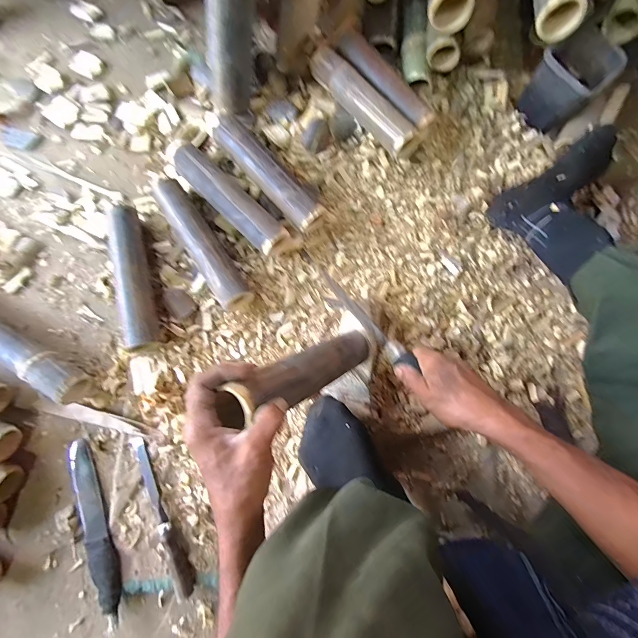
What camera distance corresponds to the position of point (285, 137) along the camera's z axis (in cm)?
65.5

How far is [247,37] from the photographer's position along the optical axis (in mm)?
585

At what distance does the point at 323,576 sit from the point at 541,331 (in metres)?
0.58

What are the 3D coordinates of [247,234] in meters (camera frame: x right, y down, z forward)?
(-0.124, -0.146, 0.590)

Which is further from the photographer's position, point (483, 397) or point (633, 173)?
point (633, 173)

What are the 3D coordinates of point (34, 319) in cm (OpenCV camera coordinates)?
(-50.9, 0.0, 61.0)

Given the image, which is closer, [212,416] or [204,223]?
[212,416]

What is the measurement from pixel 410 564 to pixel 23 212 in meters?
0.84

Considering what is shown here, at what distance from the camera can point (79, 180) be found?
664 mm

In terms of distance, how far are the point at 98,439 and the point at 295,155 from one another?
61.6 cm

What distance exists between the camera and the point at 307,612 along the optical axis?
169mm

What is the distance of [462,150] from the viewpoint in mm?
667

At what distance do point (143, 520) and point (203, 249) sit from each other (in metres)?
0.45

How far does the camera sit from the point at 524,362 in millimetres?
590

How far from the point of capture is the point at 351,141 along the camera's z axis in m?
0.67

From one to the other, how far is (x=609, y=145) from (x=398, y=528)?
0.71m

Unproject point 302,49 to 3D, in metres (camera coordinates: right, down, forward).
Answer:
(-0.031, -0.511, 0.646)

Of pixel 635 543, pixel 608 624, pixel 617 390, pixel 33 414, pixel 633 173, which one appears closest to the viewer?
pixel 608 624

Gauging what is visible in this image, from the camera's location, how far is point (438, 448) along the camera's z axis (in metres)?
0.57

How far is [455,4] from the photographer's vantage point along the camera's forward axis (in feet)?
1.75

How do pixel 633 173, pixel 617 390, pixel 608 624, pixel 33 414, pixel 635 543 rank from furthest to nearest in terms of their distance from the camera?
1. pixel 633 173
2. pixel 33 414
3. pixel 617 390
4. pixel 635 543
5. pixel 608 624

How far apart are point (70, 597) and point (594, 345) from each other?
85.0 cm

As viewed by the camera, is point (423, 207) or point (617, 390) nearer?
point (617, 390)
